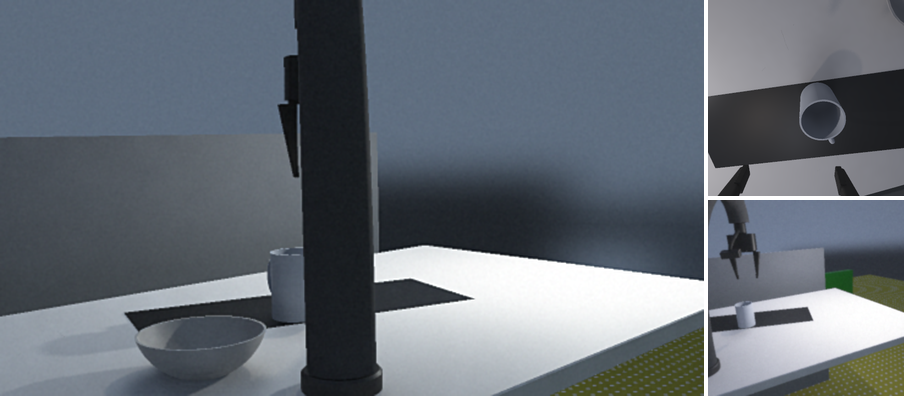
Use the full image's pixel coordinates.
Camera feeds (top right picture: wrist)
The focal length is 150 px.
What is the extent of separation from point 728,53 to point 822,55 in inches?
7.57

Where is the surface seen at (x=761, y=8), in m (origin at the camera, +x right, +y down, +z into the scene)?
(-0.083, -0.164, 0.269)

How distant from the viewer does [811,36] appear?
28.8cm

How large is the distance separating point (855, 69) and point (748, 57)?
224 millimetres

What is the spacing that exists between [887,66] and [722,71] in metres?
0.349

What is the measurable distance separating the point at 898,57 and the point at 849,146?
0.233 m

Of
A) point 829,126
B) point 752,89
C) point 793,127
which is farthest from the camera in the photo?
point 793,127

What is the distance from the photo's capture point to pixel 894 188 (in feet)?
1.968

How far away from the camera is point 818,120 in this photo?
31.0cm

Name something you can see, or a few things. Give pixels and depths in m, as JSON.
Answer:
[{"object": "mug", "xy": [821, 113], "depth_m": 0.337}]

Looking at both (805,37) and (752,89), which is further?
(752,89)

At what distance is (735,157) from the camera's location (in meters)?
0.391

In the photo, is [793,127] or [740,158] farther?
[740,158]

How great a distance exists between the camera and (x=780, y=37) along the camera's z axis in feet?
0.941

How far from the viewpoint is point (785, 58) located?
30.2 centimetres

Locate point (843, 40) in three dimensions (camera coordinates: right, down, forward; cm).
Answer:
(7.4, -11.4, 29.1)

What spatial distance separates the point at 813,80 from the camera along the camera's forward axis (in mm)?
319

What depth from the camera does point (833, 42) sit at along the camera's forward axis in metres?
0.292
